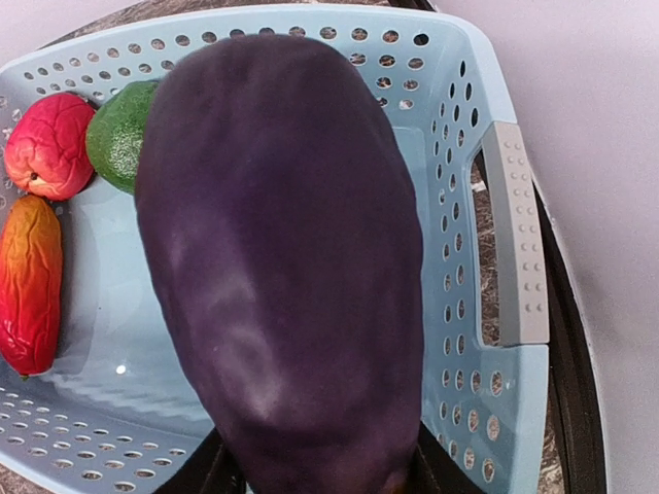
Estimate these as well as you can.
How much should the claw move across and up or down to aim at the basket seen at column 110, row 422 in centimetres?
left: 11.4 and down: 6.4
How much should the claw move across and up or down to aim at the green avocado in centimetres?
left: 10.0 and up: 7.6
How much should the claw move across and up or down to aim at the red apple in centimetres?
left: 15.5 and up: 6.5
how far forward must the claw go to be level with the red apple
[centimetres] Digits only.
9.7
